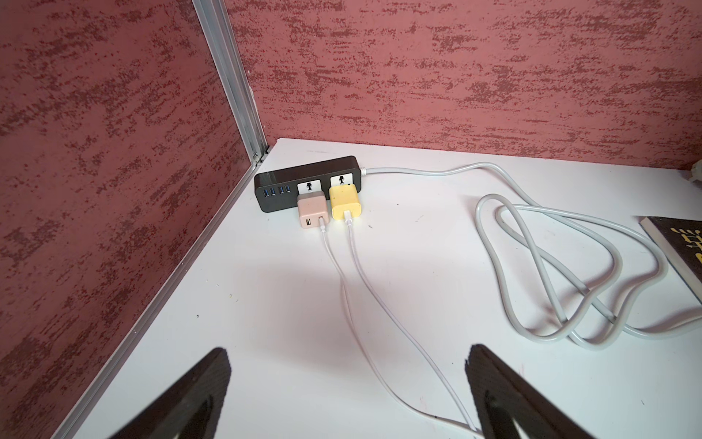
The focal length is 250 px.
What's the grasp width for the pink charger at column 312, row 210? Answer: 3.9 cm.
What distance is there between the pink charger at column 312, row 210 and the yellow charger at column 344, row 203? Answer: 4.7 cm.
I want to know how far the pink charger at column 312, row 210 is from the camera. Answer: 34.1 cm.
